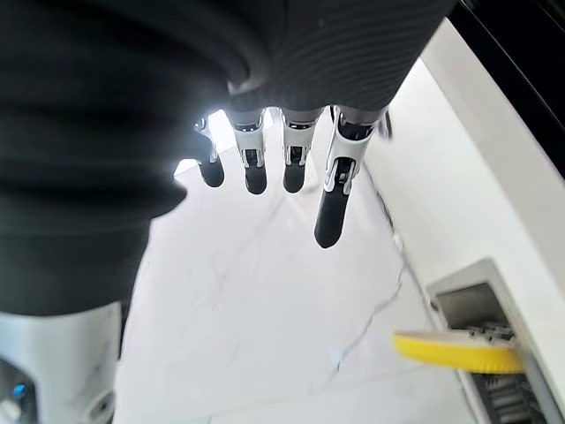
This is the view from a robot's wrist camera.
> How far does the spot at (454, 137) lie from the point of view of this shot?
26.1 centimetres
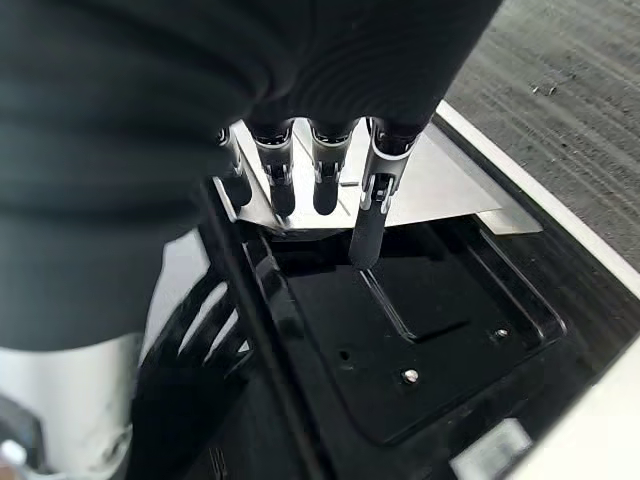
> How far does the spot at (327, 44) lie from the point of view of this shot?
5.9 centimetres
